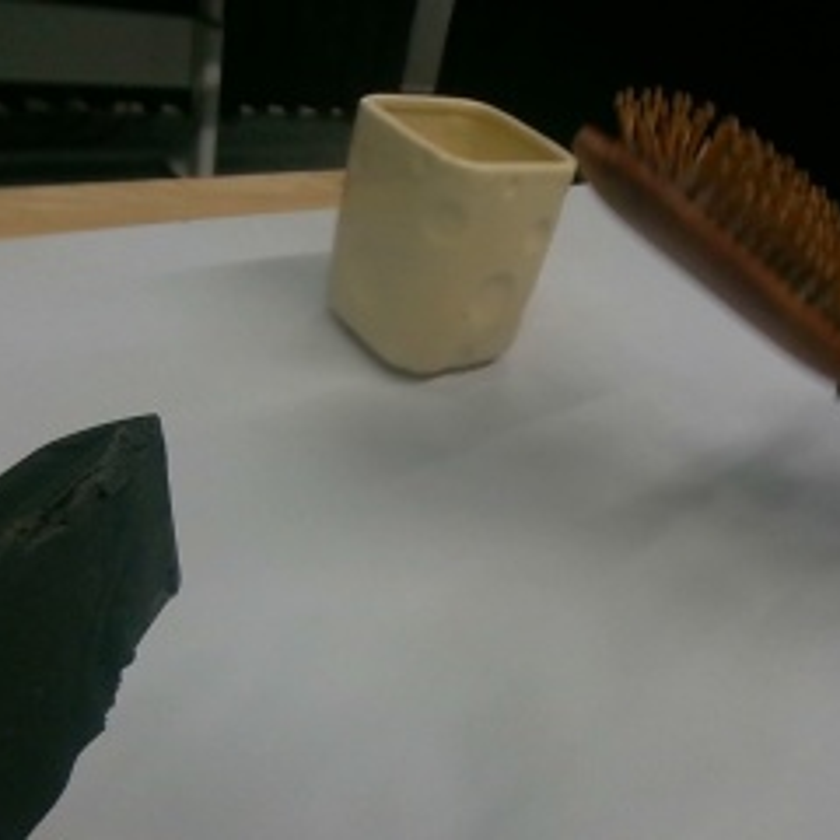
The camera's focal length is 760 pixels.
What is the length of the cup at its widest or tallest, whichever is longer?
0.140 metres.
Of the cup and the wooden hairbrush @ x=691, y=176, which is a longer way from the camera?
The cup.
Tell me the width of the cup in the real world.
0.097 metres.
